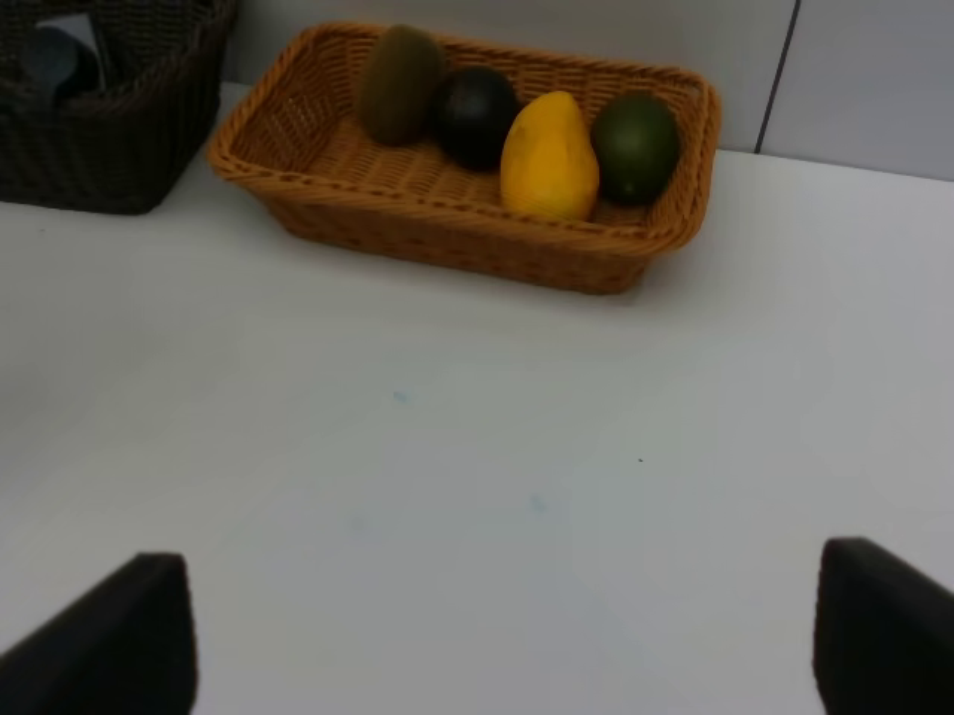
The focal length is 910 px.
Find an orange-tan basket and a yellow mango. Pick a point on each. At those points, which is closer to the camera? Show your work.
Orange-tan basket: at (292, 145), depth ≈ 62.3 cm
Yellow mango: at (547, 163), depth ≈ 55.6 cm
Compare the depths: 55.6 < 62.3
Closer to the camera: yellow mango
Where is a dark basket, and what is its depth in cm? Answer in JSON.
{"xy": [114, 148], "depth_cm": 56.4}
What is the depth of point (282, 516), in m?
0.46
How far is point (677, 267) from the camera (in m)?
0.59
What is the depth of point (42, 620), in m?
0.09
